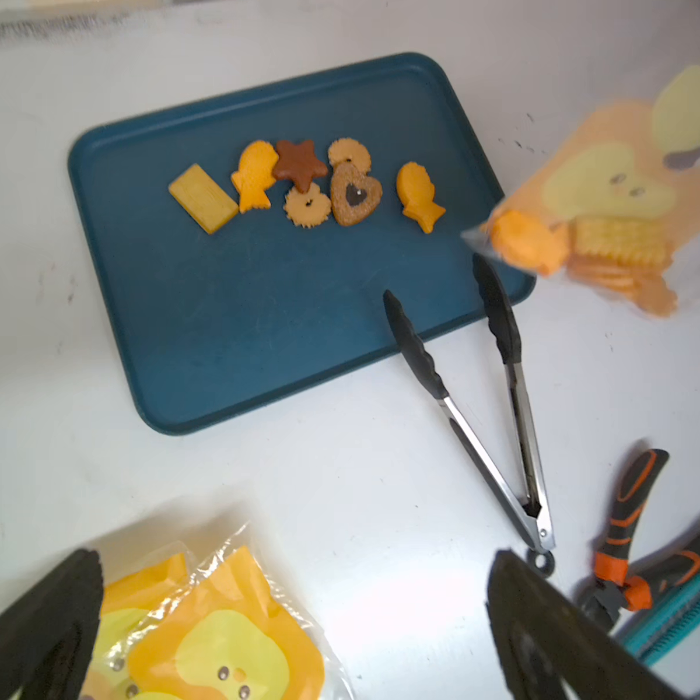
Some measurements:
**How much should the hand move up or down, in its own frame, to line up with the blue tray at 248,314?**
Down: 4 cm.

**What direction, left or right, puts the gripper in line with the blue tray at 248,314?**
Left.

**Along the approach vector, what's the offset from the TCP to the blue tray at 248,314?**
~25 cm.

